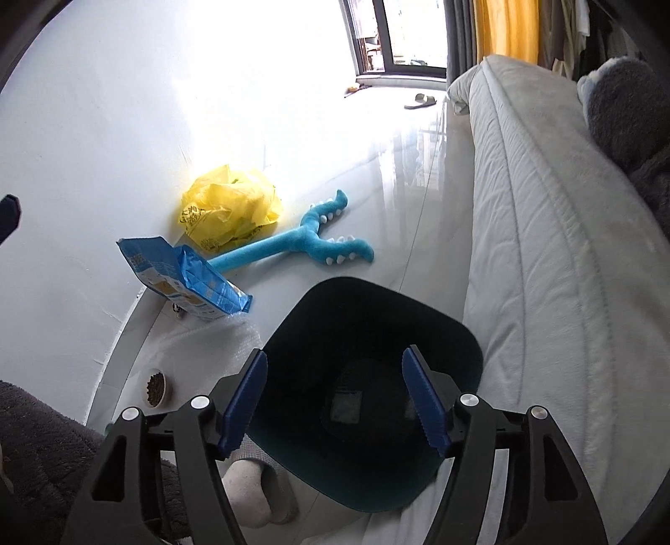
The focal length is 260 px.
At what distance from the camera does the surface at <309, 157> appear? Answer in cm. 103.1
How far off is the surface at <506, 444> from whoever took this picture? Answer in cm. 6.0
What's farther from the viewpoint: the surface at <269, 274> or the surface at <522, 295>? surface at <269, 274>
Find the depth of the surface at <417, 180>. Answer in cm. 81.3
